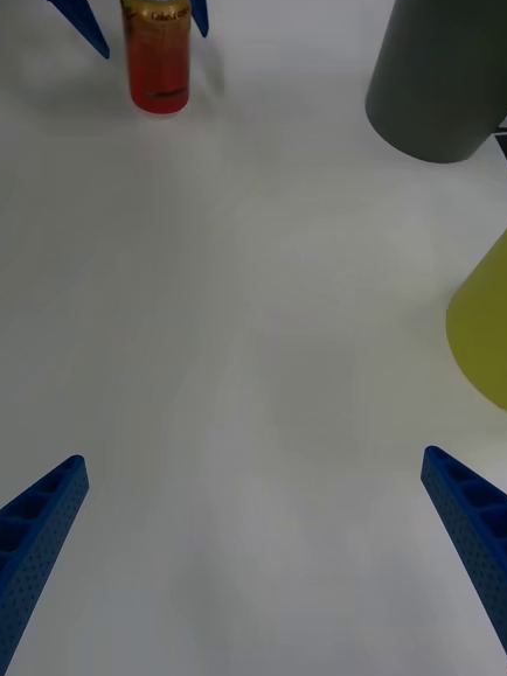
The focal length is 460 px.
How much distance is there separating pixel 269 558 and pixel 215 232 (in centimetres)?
28.1

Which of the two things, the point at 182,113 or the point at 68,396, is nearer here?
the point at 68,396

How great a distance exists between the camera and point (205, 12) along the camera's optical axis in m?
0.43

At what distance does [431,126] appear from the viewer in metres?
0.50

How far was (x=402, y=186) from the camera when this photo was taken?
51.7 centimetres

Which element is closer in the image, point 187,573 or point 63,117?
point 187,573

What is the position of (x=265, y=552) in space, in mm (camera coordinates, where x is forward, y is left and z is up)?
(319, -9, -149)

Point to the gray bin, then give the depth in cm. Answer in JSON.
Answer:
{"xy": [459, 54], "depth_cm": 42.7}

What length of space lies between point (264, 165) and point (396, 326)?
219mm

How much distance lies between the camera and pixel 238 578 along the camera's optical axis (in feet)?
1.01

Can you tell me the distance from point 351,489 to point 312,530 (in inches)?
1.75

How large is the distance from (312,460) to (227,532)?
84mm

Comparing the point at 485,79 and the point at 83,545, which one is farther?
the point at 485,79

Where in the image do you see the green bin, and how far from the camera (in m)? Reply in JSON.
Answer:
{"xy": [501, 315], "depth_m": 0.369}

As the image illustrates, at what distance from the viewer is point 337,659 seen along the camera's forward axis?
0.30 m

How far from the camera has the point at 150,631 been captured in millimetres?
282

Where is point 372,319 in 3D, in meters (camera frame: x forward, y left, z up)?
(0.429, -0.111, 0.018)

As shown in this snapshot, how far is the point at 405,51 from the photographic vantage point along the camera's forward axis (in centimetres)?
46.1

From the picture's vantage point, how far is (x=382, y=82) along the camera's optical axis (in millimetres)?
513

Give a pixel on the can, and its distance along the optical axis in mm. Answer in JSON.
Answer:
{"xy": [155, 39], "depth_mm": 400}
